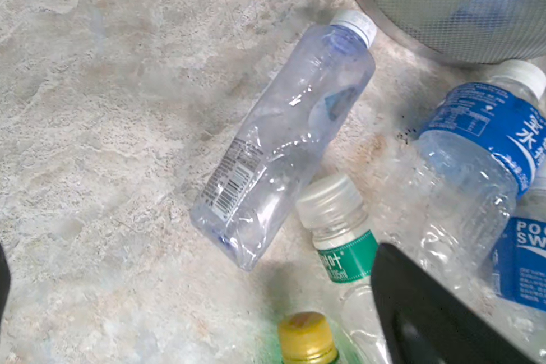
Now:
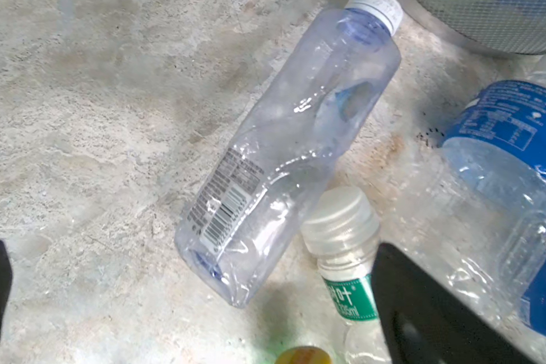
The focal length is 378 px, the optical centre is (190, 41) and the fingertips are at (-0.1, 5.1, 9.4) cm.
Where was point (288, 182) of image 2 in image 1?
[284, 162]
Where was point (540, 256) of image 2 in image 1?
[499, 225]
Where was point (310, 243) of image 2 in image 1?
[304, 218]
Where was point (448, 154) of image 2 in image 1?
[420, 144]
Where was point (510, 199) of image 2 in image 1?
[469, 176]
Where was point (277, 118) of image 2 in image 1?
[273, 112]
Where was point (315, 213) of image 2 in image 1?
[307, 192]
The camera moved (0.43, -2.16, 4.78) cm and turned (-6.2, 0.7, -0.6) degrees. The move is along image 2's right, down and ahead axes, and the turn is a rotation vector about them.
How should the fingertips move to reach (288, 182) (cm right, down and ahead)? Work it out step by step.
Match in image 1: (284, 162)
Lens distortion: small
Without the rotation = (284, 162) rotated by (6.2, -0.7, 0.6) degrees = (276, 119)
Parallax in y = 119 - 182 = -63 px
Pixels from centre = 119 - 41 = 78 px
Depth = (focal length · move down - pixels from centre · move ahead) / parallax = (378 · (-2.16) - 78 · 4.78) / (-63) = (-816.48 - 372.84) / (-63) = -1189.32 / (-63) = 18.9 cm
Right of the camera ≈ 4.9 cm
Down from the camera ≈ 6.6 cm
From the fingertips = (right, down, depth) - fingertips = (4.9, 6.6, 18.9) - (-0.1, 5.1, 9.4) = (5.0, 1.5, 9.5) cm
Would closing now pinch that exact spot? no
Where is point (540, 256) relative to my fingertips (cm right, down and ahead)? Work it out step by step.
Match in image 1: (499, 225)
Lens distortion: small
Without the rotation = (499, 225) rotated by (6.2, -0.7, 0.6) degrees = (476, 178)
Parallax in y = 178 - 256 = -78 px
Pixels from centre = 178 - 41 = 137 px
Depth = (focal length · move down - pixels from centre · move ahead) / parallax = (378 · (-2.16) - 137 · 4.78) / (-78) = (-816.48 - 654.86) / (-78) = -1471.34 / (-78) = 18.9 cm
Right of the camera ≈ 17.6 cm
Down from the camera ≈ 10.1 cm
From the fingertips = (right, down, depth) - fingertips = (17.6, 10.1, 18.9) - (-0.1, 5.1, 9.4) = (17.7, 5.0, 9.5) cm
Would closing now pinch that exact spot? no
